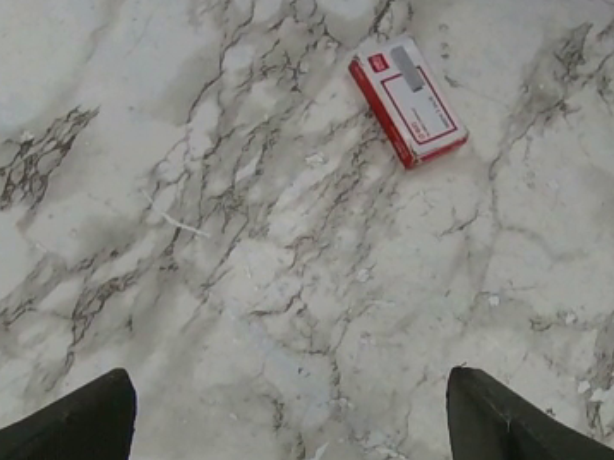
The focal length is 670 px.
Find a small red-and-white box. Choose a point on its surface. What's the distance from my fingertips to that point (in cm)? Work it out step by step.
Where the fingertips would meet: at (290, 384), depth: about 14.9 cm
Small red-and-white box: at (391, 72), depth: about 36.9 cm
Ahead = object depth - fingertip depth = 36.9 - 14.9 = 22.0 cm
Right of the fingertips: about 4.5 cm
Down from the fingertips: about -14.3 cm
Straight-line distance = sqrt(ahead^2 + right^2 + down^2) = sqrt(22.0^2 + 4.5^2 + (-14.3)^2) = 26.6 cm
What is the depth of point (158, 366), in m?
0.32
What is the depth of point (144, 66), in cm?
35.7
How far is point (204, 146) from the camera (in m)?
0.35
